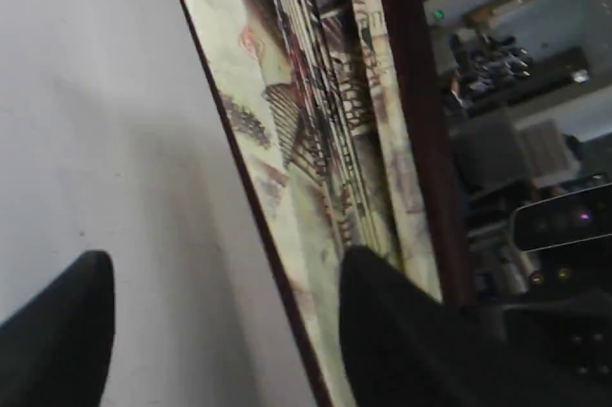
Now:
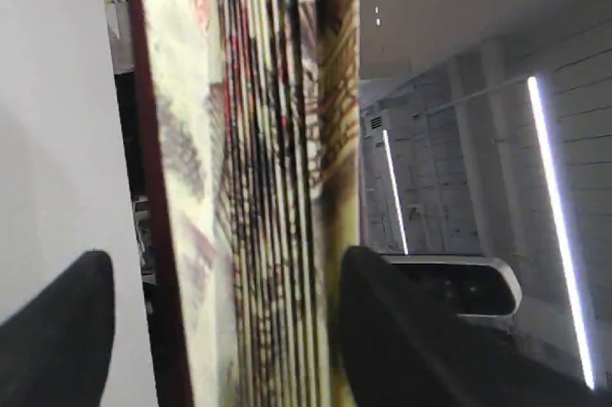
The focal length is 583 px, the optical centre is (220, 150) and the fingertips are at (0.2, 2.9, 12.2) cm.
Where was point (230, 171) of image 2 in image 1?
[308, 135]
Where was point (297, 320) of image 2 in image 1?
[361, 217]
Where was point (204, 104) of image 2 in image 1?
[261, 95]
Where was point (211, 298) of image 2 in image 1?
[287, 203]
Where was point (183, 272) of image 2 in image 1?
[258, 187]
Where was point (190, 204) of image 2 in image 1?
[258, 150]
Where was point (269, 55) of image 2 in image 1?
[313, 57]
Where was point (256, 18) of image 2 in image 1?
[302, 38]
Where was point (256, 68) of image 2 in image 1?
[308, 68]
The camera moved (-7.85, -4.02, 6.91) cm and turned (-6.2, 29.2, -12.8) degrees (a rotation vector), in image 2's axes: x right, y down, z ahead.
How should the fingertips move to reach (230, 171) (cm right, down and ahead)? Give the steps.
Match in image 1: (308, 135)
Lens distortion: small
Without the rotation = (308, 135) rotated by (6.2, -29.2, 12.8) degrees = (11, 54)
Shift in x = 11 - 230 = -219 px
Pixels from centre = 11 - 220 = -209 px
Depth = (focal length · move right - pixels from centre · move ahead) / shift = (583 · (-7.85) - (-209) · 6.91) / (-219) = (-4576.55 - (-1444.19)) / (-219) = -3132.36 / (-219) = 14.3 cm
Right of the camera = (x - centre x) · depth / focal length = (230 - 220) · 14.3 / 583 = 0.2 cm
Down from the camera = (y - centre y) · depth / focal length = (171 - 150) · 14.3 / 583 = 0.5 cm
From the fingertips = (right, down, depth) - fingertips = (0.2, 0.5, 14.3) - (0.2, 2.9, 12.2) = (0.0, -2.4, 2.1) cm
Between the fingers? no
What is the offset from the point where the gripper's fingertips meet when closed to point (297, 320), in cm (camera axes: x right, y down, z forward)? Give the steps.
Match in image 1: (361, 217)
Lens distortion: small
Without the rotation = (361, 217) rotated by (6.2, -29.2, 12.8) degrees = (48, 149)
Shift in x = 48 - 297 = -249 px
Pixels from centre = 48 - 220 = -172 px
Depth = (focal length · move right - pixels from centre · move ahead) / shift = (583 · (-7.85) - (-172) · 6.91) / (-249) = (-4576.55 - (-1188.52)) / (-249) = -3388.03 / (-249) = 13.6 cm
Right of the camera = (x - centre x) · depth / focal length = (297 - 220) · 13.6 / 583 = 1.8 cm
Down from the camera = (y - centre y) · depth / focal length = (320 - 150) · 13.6 / 583 = 4.0 cm
From the fingertips = (right, down, depth) - fingertips = (1.8, 4.0, 13.6) - (0.2, 2.9, 12.2) = (1.6, 1.1, 1.4) cm
Between the fingers? maybe
